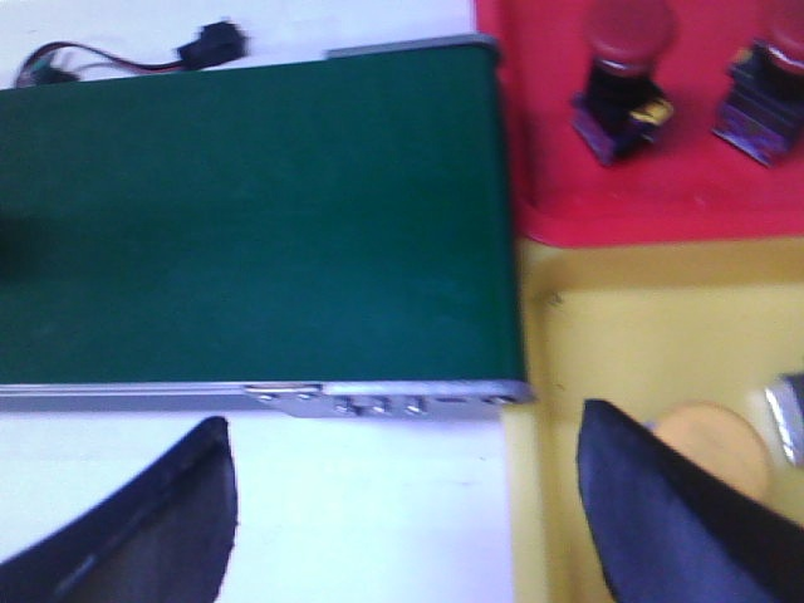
For the yellow tray at pixel (648, 329) to line up with the gripper, a person would need to move it in this view to the left.
The gripper lines up with the red button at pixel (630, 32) by moving to the right.
With respect to the red tray at pixel (691, 189), the fingertips show up on the left side of the frame.
